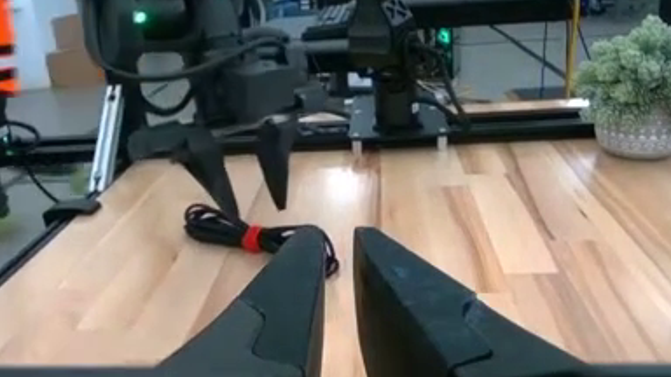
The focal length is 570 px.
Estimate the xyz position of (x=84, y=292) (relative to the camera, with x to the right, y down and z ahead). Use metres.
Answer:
(-0.200, 0.083, 0.440)

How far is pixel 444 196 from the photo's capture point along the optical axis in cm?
57.9

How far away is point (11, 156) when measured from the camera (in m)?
0.74

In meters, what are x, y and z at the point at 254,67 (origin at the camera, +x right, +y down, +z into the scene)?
(-0.063, -0.094, 0.427)

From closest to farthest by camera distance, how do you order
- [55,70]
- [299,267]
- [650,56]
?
[299,267], [650,56], [55,70]

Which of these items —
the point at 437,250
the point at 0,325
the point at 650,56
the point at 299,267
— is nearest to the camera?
the point at 299,267

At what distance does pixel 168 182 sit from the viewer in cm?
64.7

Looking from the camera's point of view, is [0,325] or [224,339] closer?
[224,339]

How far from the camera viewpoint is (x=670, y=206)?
1.766 feet

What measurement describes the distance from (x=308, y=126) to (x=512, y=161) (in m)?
0.26

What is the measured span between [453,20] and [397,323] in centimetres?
114.7

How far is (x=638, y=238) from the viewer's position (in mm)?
488

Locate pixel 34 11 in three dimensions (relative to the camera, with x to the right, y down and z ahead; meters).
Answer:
(-2.314, -1.358, 4.058)

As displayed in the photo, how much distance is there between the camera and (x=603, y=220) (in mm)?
519

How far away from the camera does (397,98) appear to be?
71.6cm

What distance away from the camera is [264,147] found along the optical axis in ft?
1.61

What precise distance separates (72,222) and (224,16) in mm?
282

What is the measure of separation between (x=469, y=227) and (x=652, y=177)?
0.23 m

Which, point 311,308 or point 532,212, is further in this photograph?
point 532,212

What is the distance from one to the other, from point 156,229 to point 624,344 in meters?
0.40

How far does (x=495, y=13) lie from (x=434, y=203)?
70.4 centimetres

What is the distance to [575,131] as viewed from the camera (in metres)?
0.72

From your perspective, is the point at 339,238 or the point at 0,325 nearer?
the point at 0,325
